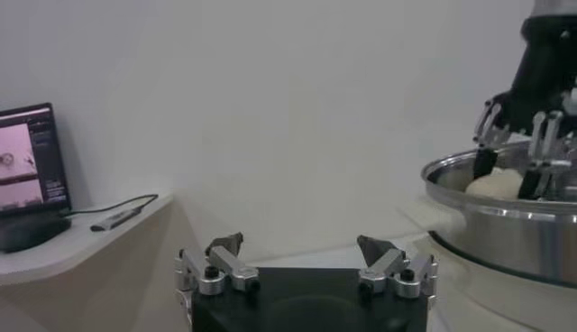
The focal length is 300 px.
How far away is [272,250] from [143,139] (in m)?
0.393

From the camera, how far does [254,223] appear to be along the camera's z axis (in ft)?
2.278

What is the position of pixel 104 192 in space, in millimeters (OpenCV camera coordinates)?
(-440, 52, 705)

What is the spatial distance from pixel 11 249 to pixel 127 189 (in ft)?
0.865

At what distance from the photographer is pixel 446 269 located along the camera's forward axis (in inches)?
12.90

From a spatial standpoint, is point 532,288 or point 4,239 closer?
point 532,288

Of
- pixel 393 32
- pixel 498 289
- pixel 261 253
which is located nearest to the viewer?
pixel 498 289

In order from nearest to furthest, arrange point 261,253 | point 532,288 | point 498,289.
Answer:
1. point 532,288
2. point 498,289
3. point 261,253

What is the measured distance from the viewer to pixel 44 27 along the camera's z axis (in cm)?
65.8

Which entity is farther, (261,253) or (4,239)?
(261,253)

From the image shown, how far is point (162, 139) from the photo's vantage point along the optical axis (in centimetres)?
67.8

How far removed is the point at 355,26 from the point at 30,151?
2.543ft

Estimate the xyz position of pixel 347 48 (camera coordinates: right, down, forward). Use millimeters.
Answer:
(126, -261, 633)

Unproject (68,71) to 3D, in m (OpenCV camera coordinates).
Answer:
(-0.501, -0.225, 0.669)

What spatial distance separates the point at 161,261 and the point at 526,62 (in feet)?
2.532

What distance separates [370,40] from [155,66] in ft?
1.552

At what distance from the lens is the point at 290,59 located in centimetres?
64.0

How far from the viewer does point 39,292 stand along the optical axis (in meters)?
0.757

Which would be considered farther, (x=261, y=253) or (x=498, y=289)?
(x=261, y=253)

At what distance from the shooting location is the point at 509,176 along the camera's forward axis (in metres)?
0.360

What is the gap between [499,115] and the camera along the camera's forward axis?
0.347m

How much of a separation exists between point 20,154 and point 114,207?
10.57 inches

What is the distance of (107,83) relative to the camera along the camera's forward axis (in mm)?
667
